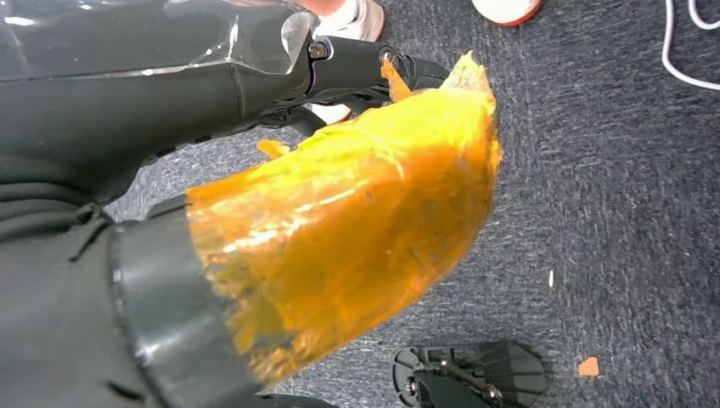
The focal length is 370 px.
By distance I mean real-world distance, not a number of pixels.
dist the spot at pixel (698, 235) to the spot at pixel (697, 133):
0.158 meters
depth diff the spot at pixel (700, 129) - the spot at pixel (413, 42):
-0.260 meters
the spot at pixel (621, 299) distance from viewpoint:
0.568 meters
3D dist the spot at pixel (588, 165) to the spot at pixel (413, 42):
0.449 meters
